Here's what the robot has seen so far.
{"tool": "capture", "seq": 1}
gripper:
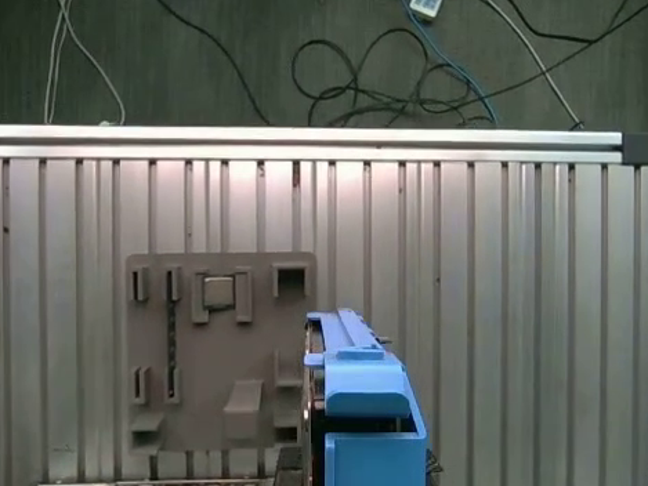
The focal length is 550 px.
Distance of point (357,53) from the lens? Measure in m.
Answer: ~1.48 metres.
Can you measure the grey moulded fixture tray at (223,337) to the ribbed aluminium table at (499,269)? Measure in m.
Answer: ~0.32 metres.
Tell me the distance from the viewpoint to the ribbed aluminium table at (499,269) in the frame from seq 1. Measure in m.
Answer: ~0.63 metres.
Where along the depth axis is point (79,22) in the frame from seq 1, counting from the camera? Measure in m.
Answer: ~1.44 metres.
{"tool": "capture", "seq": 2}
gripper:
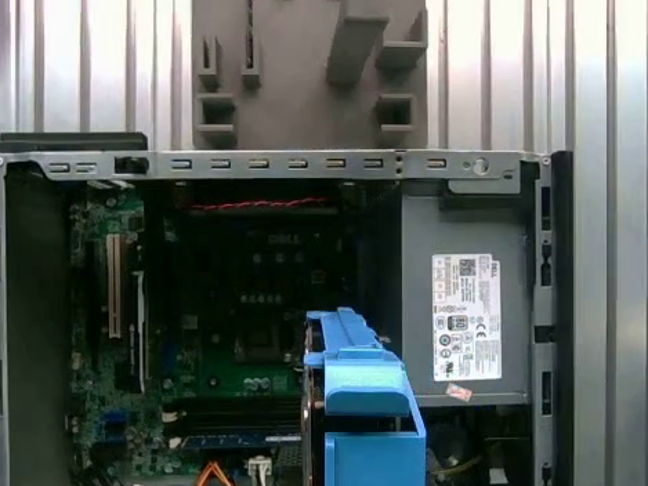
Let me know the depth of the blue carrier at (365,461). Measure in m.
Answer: ~0.11 metres.
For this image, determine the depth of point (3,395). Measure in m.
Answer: ~0.31 metres.
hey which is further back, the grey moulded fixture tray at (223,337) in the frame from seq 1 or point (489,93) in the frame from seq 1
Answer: Point (489,93) in the frame from seq 1.
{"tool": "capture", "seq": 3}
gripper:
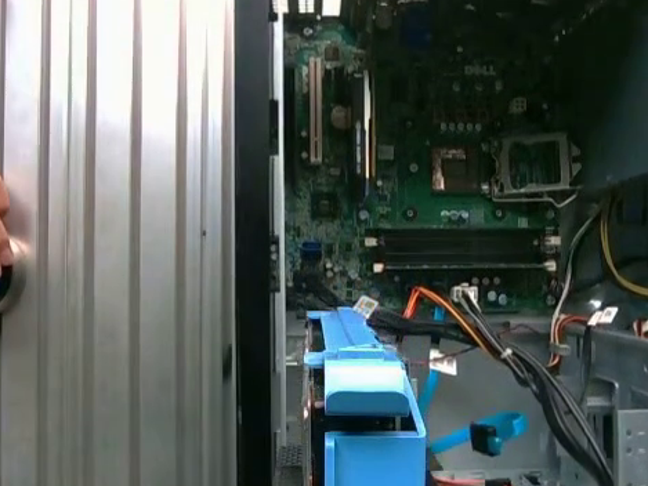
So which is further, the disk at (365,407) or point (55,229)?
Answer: Point (55,229).
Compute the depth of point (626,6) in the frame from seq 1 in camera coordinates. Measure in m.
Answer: ~1.55 metres.
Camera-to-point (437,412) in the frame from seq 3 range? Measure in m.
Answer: ~0.47 metres.
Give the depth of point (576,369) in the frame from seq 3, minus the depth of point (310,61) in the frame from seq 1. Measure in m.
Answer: -1.04 metres.
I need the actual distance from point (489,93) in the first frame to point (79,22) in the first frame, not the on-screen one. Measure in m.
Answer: ~1.11 metres.
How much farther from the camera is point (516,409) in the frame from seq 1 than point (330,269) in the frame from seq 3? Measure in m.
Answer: 0.18 metres.
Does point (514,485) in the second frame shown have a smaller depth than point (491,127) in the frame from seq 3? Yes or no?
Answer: Yes.
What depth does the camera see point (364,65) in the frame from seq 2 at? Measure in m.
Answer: ~0.46 metres.
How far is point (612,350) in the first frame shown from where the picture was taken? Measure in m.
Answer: ~0.64 metres.
